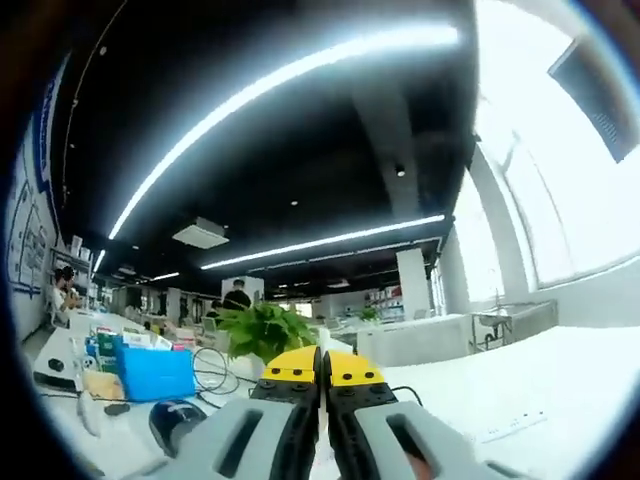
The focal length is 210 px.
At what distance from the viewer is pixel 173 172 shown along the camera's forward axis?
7.074 feet

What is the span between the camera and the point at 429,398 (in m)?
0.396

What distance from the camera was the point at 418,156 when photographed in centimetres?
241.6

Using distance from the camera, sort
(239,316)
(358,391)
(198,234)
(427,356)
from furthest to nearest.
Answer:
(198,234)
(427,356)
(239,316)
(358,391)

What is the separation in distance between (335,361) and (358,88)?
2.142 m

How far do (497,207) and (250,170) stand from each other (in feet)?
9.786

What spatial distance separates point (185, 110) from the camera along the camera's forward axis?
55.69 inches

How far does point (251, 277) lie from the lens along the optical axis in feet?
17.258

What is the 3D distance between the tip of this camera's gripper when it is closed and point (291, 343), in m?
0.561

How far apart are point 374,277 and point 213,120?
16.231 feet

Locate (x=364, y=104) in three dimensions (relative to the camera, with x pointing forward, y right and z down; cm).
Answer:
(174.0, 31.5, -141.1)

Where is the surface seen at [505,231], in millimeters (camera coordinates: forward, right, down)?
(1694, 1829, -166)

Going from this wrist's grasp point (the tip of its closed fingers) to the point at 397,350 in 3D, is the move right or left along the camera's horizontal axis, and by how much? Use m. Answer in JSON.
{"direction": "right", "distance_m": 0.287}

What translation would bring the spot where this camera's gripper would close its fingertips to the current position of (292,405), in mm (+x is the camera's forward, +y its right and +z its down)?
(-73, -24, -3)

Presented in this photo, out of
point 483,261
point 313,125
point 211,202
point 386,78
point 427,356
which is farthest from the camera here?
point 211,202

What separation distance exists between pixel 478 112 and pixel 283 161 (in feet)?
7.954

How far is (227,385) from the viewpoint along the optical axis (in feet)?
1.778

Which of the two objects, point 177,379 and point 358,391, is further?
point 177,379

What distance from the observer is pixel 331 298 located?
5.302m

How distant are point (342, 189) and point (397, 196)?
908 millimetres

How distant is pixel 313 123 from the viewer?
192.9cm

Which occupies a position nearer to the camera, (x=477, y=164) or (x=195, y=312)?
(x=477, y=164)

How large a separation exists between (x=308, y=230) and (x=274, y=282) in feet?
7.216

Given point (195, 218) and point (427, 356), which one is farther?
point (195, 218)

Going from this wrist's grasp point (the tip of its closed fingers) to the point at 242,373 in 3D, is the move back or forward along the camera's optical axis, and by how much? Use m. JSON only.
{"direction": "forward", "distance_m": 0.576}

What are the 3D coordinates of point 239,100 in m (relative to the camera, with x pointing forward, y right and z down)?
(1.329, -0.774, -1.221)

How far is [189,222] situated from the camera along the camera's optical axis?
10.363ft
